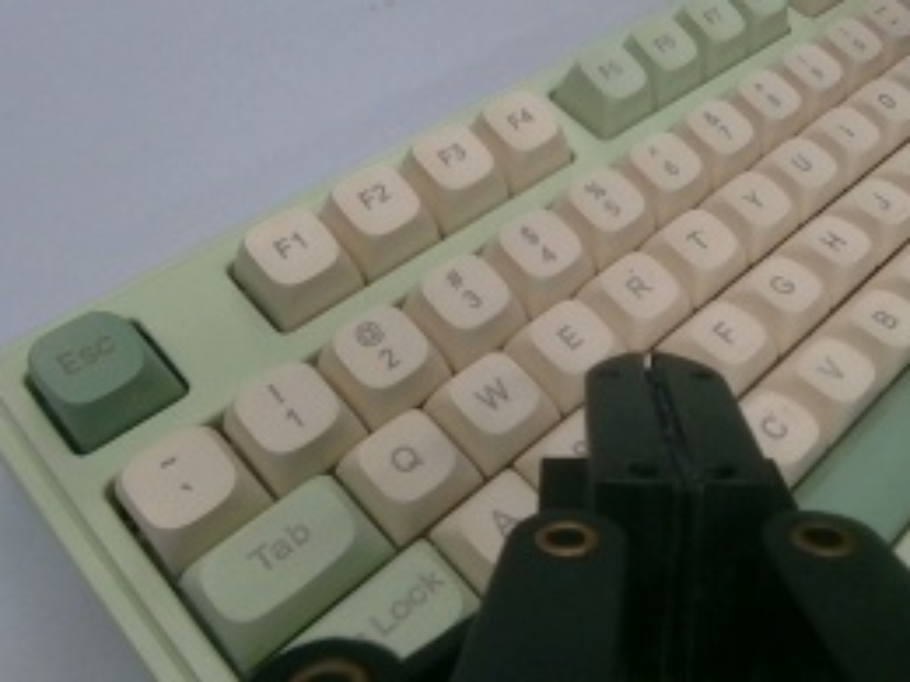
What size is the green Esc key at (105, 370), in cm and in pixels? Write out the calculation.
Physical size ≈ 1.9 cm
Endpoints: (46, 410), (148, 342)
Size in the image = sqrt((148 - 46)^2 + (410 - 342)^2) = 123 px
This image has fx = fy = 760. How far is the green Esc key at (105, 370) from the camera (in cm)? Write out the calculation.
Depth = focal length * physical size / size in the image = 760 * 1.9 / 123 = 11.7 cm
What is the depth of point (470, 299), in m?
0.139
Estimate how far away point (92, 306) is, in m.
0.136
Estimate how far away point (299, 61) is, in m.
0.226
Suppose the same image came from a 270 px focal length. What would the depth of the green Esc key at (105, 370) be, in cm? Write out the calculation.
Depth = focal length * physical size / size in the image = 270 * 1.9 / 123 = 4.2 cm
